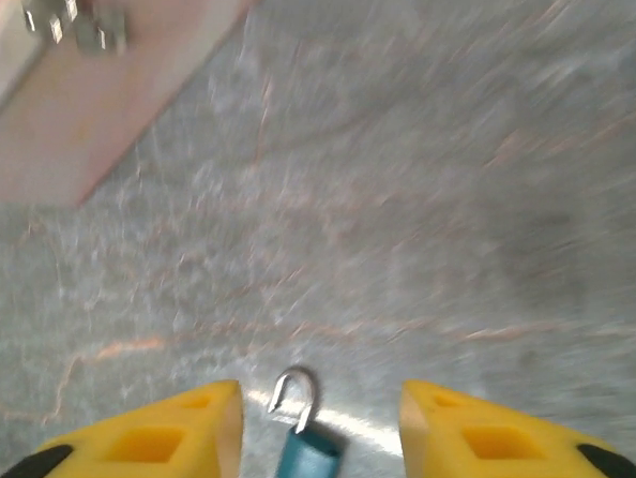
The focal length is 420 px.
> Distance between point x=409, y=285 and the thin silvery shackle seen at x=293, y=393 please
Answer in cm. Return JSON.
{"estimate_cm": 7.3}
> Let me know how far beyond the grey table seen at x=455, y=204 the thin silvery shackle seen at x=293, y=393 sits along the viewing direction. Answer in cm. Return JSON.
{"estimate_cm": 2.9}
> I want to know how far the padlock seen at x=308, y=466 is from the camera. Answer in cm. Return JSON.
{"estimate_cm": 17.3}
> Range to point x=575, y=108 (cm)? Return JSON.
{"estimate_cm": 14.2}
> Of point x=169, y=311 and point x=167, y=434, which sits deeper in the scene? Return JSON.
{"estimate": "point x=169, y=311"}
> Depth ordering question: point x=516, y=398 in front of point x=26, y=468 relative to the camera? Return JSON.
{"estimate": false}
